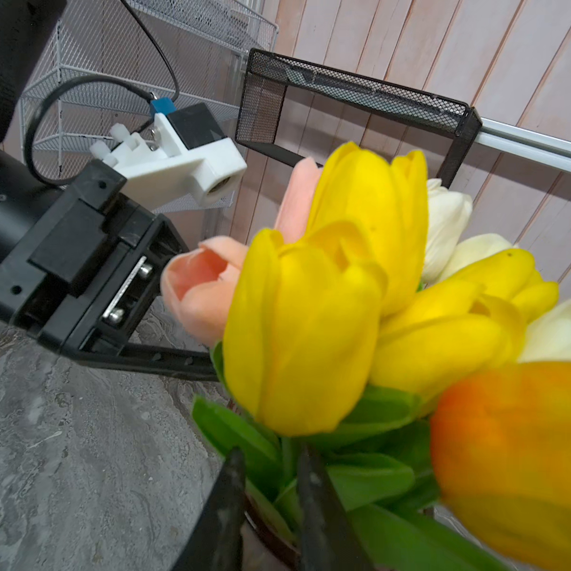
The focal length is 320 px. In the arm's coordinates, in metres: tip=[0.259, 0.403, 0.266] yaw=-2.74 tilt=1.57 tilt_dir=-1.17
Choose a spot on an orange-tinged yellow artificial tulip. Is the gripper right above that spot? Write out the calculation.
Orange-tinged yellow artificial tulip: at (370, 193)
Going straight down, the gripper lands at: (276, 463)
Error right in the image ≈ 0.005 m
Error up in the image ≈ 0.013 m
Image right, in the arm's axes = (cos(yaw), sin(yaw)) = (cos(-2.74), sin(-2.74)) = (-0.920, -0.391)
Image up, in the arm's axes = (-sin(yaw), cos(yaw)) = (0.391, -0.920)
Move = error right · image right + error up · image up = 0.005 · (-0.920, -0.391) + 0.013 · (0.391, -0.920) = (0.000, -0.014) m
Target = tip + move = (0.259, 0.403) + (0.000, -0.014) = (0.259, 0.389) m
Distance to move = √(0.000² + (-0.014)²) = 0.014 m
Lined up (within 0.02 m)? 0.014 < 0.02, so yes
